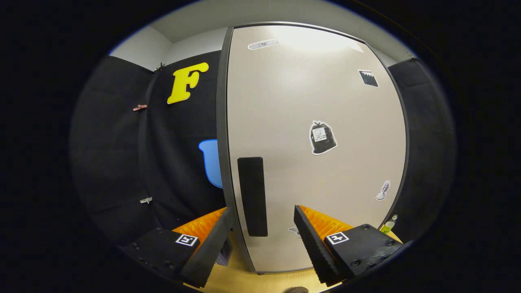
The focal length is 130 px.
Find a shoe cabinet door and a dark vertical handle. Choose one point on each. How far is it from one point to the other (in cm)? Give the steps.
Shoe cabinet door: at (309, 122), depth ≈ 16.7 cm
Dark vertical handle: at (252, 195), depth ≈ 17.5 cm
Gap in the image plane ≈ 13.8 cm
Depth gap = 17.5 − 16.7 = 0.8 cm
Straight-line distance = √(gap in the image plane² + depth gap²) = √(13.8² + 0.8²) = 13.8 cm
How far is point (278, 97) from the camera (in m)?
0.166
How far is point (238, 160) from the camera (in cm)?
17.3
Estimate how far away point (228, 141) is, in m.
0.174
